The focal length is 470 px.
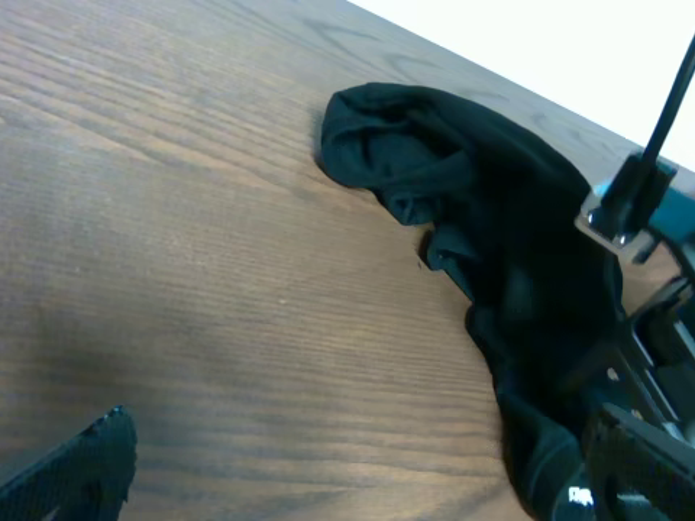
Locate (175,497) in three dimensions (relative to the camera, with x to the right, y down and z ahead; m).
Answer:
(-0.067, 0.093, 0.183)

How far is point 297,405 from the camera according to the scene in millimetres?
231

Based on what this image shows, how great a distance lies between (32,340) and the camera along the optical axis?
0.623 feet

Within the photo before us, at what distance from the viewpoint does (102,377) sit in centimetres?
19.5

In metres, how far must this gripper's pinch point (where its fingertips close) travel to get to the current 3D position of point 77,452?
0.05

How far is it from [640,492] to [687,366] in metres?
0.16

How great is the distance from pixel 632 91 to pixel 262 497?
2.683ft

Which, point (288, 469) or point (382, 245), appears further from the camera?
point (382, 245)

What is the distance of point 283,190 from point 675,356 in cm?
23.5

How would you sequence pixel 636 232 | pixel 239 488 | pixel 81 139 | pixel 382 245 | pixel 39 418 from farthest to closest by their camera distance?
1. pixel 382 245
2. pixel 81 139
3. pixel 636 232
4. pixel 239 488
5. pixel 39 418

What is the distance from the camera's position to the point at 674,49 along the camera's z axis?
68.4cm

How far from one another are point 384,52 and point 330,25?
66 millimetres

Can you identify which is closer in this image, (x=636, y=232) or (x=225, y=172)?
(x=636, y=232)

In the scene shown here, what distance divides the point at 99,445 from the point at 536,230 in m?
0.29

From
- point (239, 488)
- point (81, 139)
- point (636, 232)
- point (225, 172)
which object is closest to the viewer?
point (239, 488)

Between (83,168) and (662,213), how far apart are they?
0.29 metres

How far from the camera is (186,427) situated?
20.0 cm

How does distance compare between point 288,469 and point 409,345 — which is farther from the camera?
point 409,345

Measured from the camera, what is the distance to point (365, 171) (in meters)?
0.35

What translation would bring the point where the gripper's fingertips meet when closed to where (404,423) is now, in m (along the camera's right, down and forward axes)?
(0.031, 0.055, 0.160)

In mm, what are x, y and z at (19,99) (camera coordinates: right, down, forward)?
(-178, -87, 253)

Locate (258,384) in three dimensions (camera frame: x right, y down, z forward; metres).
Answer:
(-0.043, 0.060, 0.227)

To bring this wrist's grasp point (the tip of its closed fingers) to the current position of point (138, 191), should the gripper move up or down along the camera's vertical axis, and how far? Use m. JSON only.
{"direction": "up", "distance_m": 0.071}

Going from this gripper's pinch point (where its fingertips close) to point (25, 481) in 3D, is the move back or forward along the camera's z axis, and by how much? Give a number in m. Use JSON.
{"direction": "back", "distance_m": 0.031}

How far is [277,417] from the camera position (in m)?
0.22

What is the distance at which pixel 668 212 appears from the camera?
22.5 centimetres

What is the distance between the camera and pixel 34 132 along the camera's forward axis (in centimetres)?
24.6
